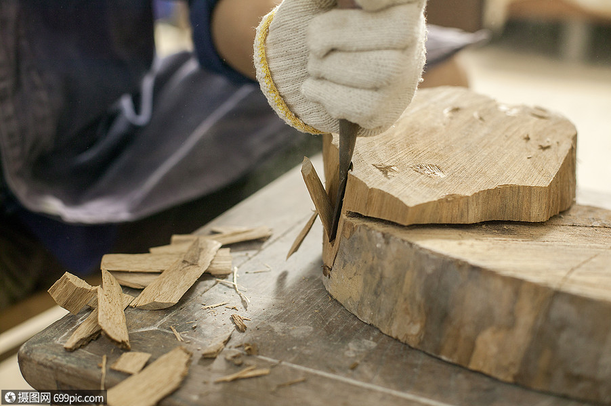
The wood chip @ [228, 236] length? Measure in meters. 0.085 meters.
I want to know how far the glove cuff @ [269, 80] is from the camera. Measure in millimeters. 504 millimeters.
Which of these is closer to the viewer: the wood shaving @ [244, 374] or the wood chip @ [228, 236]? The wood shaving.
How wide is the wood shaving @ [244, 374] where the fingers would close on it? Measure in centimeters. 0.6 centimeters.
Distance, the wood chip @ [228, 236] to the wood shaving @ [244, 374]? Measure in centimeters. 18.8 centimeters.
